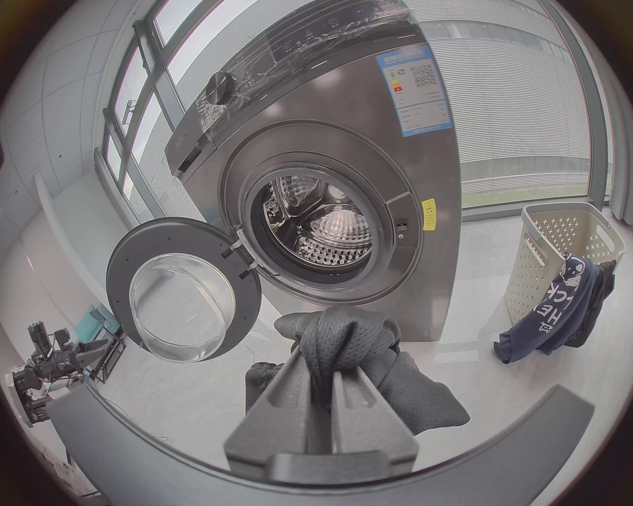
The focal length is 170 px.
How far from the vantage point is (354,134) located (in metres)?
0.204

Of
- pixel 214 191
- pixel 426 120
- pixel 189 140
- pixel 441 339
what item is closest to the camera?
pixel 426 120

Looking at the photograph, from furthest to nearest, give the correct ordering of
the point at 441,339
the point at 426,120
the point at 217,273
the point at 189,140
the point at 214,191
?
the point at 441,339 > the point at 217,273 > the point at 214,191 > the point at 189,140 > the point at 426,120

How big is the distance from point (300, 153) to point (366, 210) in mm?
143

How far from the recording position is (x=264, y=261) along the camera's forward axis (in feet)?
1.581

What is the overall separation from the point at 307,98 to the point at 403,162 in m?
0.160

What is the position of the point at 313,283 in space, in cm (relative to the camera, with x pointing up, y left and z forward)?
(-8.5, 0.9, 46.7)

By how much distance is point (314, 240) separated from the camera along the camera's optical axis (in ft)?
2.266

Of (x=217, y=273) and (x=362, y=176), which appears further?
(x=217, y=273)

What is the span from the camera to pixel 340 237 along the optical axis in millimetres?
646

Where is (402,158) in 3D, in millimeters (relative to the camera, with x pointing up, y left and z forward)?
(129, -117, 201)

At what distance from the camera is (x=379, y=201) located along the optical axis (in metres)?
0.262

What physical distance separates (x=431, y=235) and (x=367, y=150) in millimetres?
171

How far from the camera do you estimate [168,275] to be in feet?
1.069

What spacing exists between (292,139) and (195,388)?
3.826ft

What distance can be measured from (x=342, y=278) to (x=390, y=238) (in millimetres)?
181

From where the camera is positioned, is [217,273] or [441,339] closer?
[217,273]

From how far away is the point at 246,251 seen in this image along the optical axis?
1.554ft

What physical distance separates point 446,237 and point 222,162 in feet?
1.457

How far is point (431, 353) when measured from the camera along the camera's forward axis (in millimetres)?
447

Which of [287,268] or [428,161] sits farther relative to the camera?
[287,268]

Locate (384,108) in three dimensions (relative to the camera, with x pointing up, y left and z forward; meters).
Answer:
(0.181, -0.085, 0.167)

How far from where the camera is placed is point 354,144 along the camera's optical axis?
0.214 m
